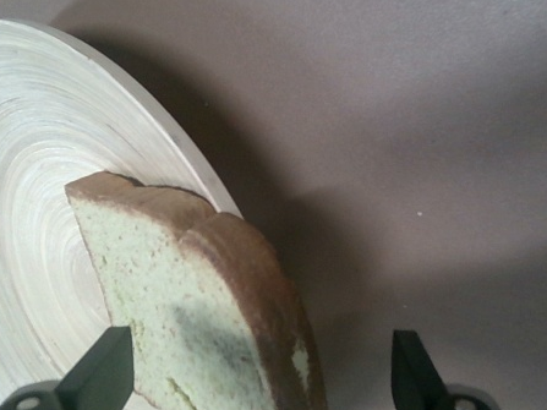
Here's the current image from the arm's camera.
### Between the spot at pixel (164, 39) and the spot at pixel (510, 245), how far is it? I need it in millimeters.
163mm

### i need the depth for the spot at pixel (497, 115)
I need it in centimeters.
14.1cm

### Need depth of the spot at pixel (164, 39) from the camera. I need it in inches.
8.2in

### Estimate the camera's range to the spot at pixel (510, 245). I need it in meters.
0.152m

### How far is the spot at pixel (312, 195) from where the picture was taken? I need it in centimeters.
19.0cm

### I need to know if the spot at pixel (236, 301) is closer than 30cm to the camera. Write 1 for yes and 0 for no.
1

